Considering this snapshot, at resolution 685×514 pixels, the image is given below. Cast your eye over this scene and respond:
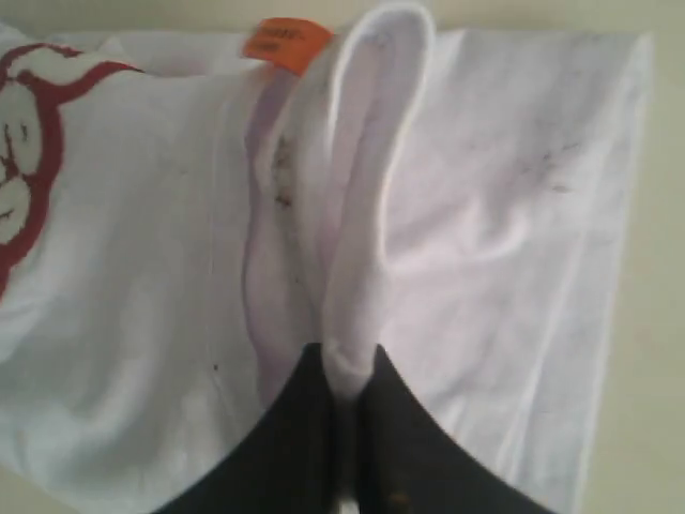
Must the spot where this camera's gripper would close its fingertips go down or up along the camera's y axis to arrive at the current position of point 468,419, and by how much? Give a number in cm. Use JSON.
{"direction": "down", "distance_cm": 3.9}

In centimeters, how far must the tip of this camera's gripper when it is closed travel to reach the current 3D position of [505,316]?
11.5

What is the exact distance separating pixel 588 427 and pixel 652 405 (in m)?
0.025

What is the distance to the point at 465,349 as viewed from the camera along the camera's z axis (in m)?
0.215

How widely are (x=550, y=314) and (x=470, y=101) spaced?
0.095m

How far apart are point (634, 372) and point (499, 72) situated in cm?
13.1

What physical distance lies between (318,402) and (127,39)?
263mm

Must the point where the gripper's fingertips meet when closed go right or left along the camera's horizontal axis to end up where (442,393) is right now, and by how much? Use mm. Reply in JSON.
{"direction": "right", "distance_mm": 39}

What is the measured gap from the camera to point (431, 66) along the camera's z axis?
0.229 metres

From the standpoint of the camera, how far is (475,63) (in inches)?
9.03

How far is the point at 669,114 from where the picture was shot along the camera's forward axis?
19.9cm

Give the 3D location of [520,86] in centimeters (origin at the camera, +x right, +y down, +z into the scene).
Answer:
(7.5, -6.3, 22.3)

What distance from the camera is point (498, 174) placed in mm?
219

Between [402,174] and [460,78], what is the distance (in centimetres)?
4.9

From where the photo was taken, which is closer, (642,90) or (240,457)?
(240,457)

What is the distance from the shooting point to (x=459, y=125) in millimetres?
227

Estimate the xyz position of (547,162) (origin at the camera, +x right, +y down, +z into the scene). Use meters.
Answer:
(0.083, -0.029, 0.213)

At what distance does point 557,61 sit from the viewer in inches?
8.57

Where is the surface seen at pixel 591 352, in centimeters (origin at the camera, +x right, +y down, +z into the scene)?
(9.7, 4.6, 20.7)

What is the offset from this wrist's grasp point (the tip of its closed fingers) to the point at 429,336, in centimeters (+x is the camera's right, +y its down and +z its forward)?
(3.5, 0.8, 9.6)

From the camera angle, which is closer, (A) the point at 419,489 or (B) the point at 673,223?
(A) the point at 419,489

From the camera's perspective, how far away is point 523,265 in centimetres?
21.6

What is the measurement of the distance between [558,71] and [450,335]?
117 mm

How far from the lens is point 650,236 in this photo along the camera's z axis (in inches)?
7.91

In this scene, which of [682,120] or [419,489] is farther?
[682,120]
